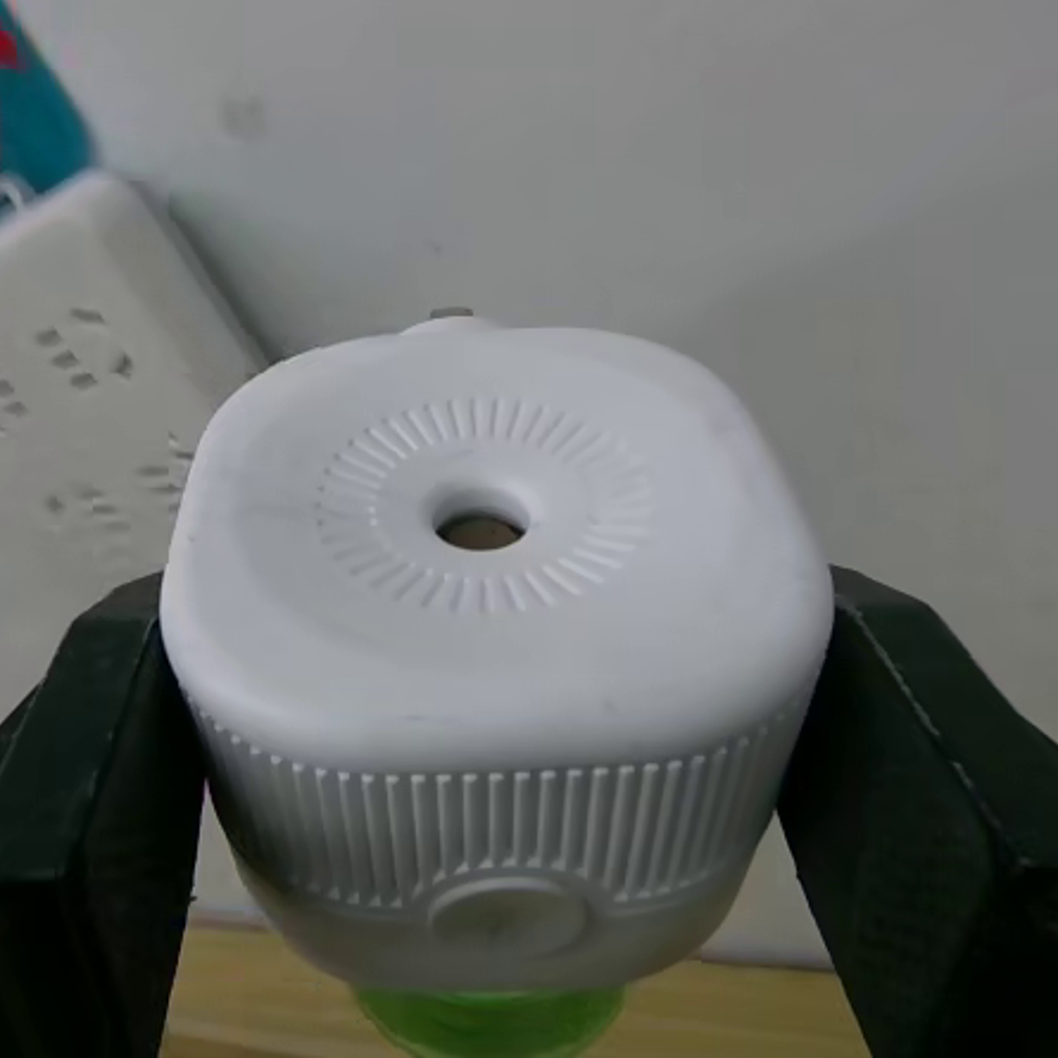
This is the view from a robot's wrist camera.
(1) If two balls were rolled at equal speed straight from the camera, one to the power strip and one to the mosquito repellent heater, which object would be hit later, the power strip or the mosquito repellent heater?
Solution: the power strip
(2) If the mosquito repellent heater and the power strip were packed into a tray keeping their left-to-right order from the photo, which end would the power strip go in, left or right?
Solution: left
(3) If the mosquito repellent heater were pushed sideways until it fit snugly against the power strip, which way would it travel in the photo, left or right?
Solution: left
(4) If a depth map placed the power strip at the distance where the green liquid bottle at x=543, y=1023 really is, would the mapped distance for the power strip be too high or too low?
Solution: too low
